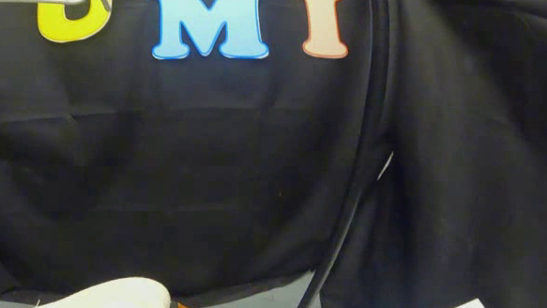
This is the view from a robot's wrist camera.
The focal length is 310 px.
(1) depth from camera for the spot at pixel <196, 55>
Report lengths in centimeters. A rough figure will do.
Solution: Roughly 80 cm from the viewpoint.
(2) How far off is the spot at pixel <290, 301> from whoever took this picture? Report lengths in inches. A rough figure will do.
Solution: That's 50 in.
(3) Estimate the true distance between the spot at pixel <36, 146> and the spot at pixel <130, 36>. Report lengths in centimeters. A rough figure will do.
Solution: 49 cm or so.
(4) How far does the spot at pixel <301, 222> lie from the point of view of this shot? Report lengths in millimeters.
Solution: I'd say 1125 mm.
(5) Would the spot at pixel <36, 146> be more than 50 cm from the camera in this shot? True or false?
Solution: True
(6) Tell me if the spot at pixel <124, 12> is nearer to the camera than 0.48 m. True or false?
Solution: False
